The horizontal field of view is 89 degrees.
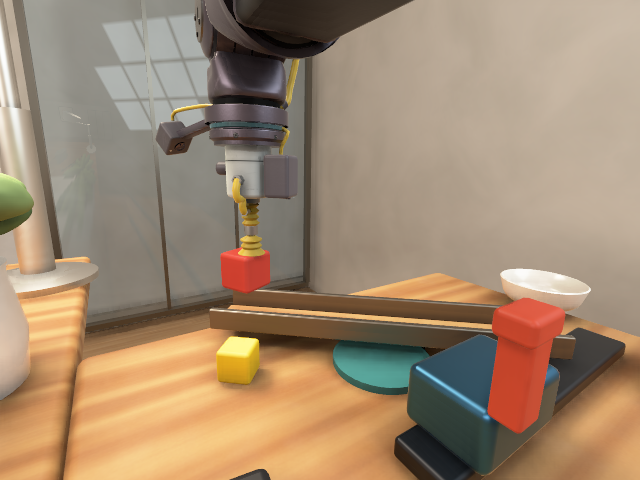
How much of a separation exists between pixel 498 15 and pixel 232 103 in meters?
1.44

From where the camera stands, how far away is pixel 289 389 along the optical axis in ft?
1.05

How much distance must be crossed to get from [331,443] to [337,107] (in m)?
2.11

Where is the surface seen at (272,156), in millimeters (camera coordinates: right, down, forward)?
(-39, -68, 265)

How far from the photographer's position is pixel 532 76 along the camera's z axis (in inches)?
45.39

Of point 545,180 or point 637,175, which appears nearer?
point 637,175

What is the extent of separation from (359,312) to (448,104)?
4.365ft

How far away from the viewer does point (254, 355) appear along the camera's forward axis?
333 mm

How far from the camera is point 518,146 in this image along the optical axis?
3.987ft

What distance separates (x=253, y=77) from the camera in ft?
0.81

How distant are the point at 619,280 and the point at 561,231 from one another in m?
0.22

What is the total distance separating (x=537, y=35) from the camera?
44.38 inches

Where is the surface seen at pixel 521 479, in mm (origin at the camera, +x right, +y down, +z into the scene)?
(144, 171, 231)

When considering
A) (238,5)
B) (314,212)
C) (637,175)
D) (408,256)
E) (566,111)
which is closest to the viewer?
(238,5)

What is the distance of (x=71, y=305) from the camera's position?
1.644 feet

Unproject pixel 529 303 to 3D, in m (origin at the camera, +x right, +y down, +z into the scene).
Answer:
(0.121, 0.037, 0.187)

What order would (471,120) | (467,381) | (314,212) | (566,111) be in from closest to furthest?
(467,381) < (566,111) < (471,120) < (314,212)

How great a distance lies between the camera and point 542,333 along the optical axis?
167mm

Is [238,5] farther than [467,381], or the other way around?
[467,381]

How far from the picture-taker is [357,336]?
362 mm

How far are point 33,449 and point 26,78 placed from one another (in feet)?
6.00

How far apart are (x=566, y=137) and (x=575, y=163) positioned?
9.3 centimetres

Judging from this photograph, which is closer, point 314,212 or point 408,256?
point 408,256
